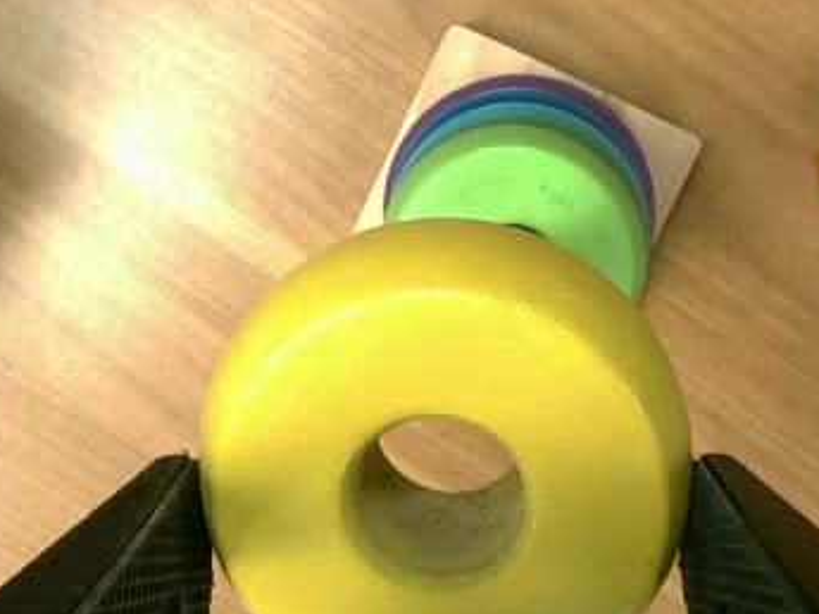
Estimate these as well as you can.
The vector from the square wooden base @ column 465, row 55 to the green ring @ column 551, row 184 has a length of 105 mm.
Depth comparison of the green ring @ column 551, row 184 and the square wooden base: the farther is the square wooden base.
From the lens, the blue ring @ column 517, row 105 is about 229 mm away.
